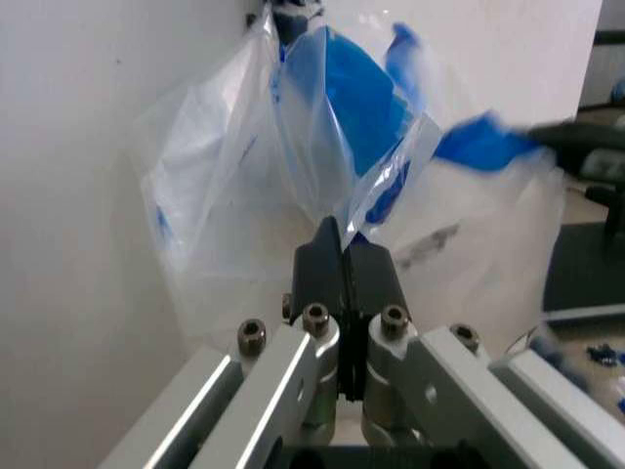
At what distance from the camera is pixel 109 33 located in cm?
22.1

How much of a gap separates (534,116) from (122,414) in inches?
24.06

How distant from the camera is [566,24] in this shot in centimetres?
45.6

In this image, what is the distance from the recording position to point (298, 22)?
0.818ft

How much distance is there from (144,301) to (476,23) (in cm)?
42.8

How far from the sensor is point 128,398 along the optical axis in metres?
0.30

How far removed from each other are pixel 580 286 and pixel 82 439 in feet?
3.99

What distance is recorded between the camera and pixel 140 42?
9.07 inches

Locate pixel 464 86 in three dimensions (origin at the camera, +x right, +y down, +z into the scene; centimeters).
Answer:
(19.2, -14.0, 39.1)

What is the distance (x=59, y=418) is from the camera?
27.4cm

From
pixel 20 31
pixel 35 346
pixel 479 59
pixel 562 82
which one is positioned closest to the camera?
pixel 20 31

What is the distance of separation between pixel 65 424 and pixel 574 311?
110.5 cm

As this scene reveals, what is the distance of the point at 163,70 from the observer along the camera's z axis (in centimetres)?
24.2

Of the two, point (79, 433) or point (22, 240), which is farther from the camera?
point (79, 433)

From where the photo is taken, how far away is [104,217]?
0.25m

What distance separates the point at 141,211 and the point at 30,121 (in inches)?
3.20

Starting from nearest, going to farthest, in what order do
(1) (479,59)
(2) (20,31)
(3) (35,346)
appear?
(2) (20,31)
(3) (35,346)
(1) (479,59)

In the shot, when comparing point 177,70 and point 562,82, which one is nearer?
point 177,70

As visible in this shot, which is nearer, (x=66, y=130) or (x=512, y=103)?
(x=66, y=130)

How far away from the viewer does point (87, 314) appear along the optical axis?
262 millimetres

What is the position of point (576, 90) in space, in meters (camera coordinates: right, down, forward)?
(0.436, -0.179, 0.512)

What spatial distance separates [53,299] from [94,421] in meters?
0.10

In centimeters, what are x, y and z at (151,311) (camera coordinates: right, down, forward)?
(-14.4, 5.1, 28.6)
